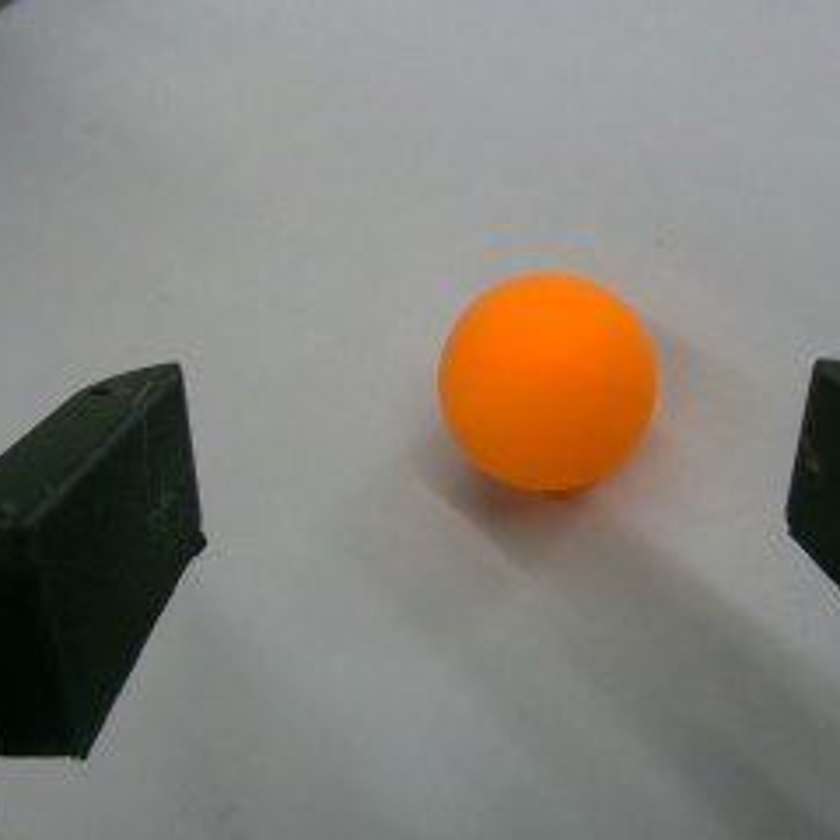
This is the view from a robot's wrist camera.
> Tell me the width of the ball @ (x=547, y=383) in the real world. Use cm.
The ball @ (x=547, y=383) measures 4 cm across.
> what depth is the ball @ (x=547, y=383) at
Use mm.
Looking through the camera, the ball @ (x=547, y=383) is about 127 mm away.
